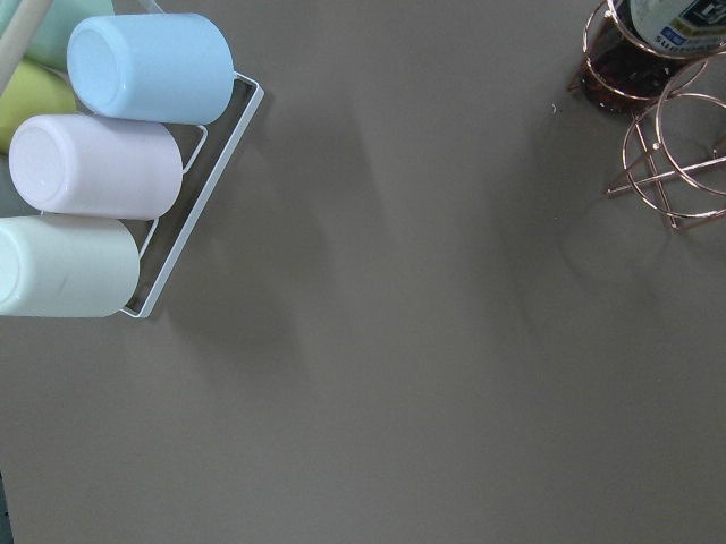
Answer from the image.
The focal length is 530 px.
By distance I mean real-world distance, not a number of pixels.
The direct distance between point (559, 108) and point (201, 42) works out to 27.9 cm.
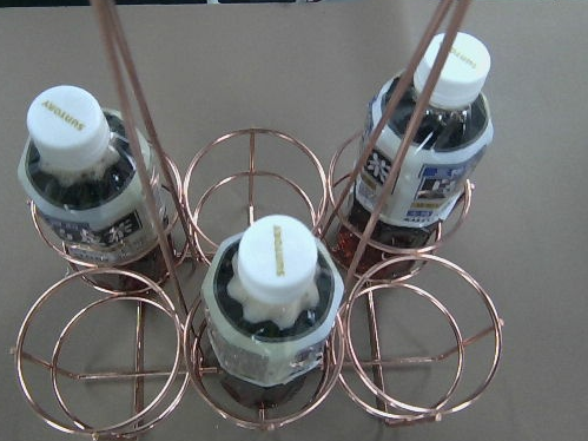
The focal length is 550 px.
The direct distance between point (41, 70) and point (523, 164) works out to 43.0 cm.
